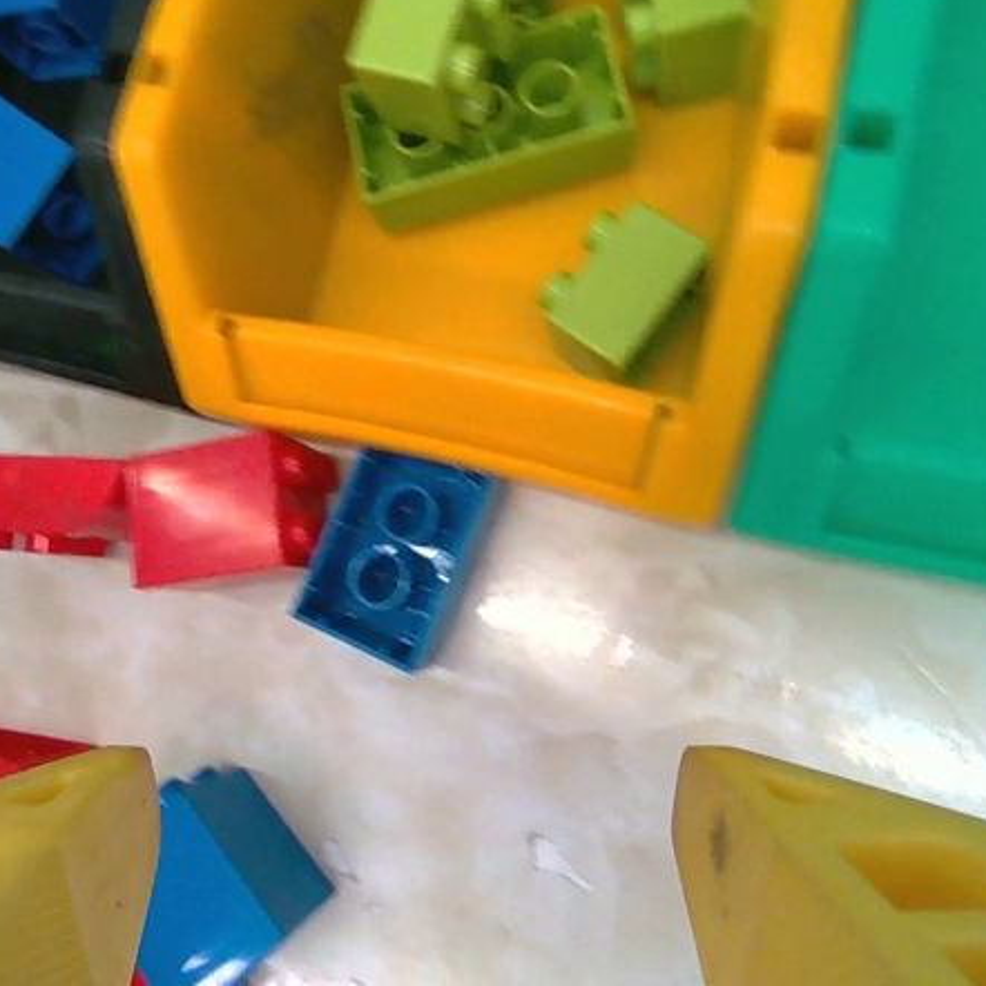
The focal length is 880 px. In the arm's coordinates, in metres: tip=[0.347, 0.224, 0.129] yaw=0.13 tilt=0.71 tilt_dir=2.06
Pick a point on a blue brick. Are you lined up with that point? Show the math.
Blue brick: pixel (389, 574)
Where the gripper would land if lowered straight down: (560, 711)
Offset right in the image: about -0.036 m
Offset up in the image: about 0.031 m
Image right, in the arm's axes = (cos(yaw), sin(yaw)) = (cos(0.13), sin(0.13)) = (0.992, 0.130)
Image up, in the arm's axes = (-sin(yaw), cos(yaw)) = (-0.130, 0.992)
Move = offset right * image right + offset up * image up = -0.036 * (0.992, 0.130) + 0.031 * (-0.130, 0.992) = (-0.040, 0.026) m
New position = tip + move = (0.347, 0.224) + (-0.040, 0.026) = (0.307, 0.250) m
Length of the move = sqrt((-0.040)^2 + 0.026^2) = 0.048 m
Lined up (within 0.02 m)? 0.048 >= 0.02, so no
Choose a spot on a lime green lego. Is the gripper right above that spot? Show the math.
Lime green lego: pixel (605, 311)
Where the gripper would land if lowered straight down: (560, 711)
Offset right in the image: about 0.018 m
Offset up in the image: about 0.081 m
Image right, in the arm's axes = (cos(yaw), sin(yaw)) = (cos(0.13), sin(0.13)) = (0.992, 0.130)
Image up, in the arm's axes = (-sin(yaw), cos(yaw)) = (-0.130, 0.992)
Move = offset right * image right + offset up * image up = 0.018 * (0.992, 0.130) + 0.081 * (-0.130, 0.992) = (0.007, 0.083) m
New position = tip + move = (0.347, 0.224) + (0.007, 0.083) = (0.354, 0.307) m
Length of the move = sqrt(0.007^2 + 0.083^2) = 0.083 m
Lined up (within 0.02 m)? 0.083 >= 0.02, so no
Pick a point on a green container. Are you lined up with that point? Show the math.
Green container: pixel (942, 427)
Where the gripper would land if lowered straight down: (560, 711)
Offset right in the image: about 0.083 m
Offset up in the image: about 0.059 m
Image right, in the arm's axes = (cos(yaw), sin(yaw)) = (cos(0.13), sin(0.13)) = (0.992, 0.130)
Image up, in the arm's axes = (-sin(yaw), cos(yaw)) = (-0.130, 0.992)
Move = offset right * image right + offset up * image up = 0.083 * (0.992, 0.130) + 0.059 * (-0.130, 0.992) = (0.075, 0.069) m
New position = tip + move = (0.347, 0.224) + (0.075, 0.069) = (0.422, 0.293) m
Length of the move = sqrt(0.075^2 + 0.069^2) = 0.102 m
Lined up (within 0.02 m)? 0.102 >= 0.02, so no
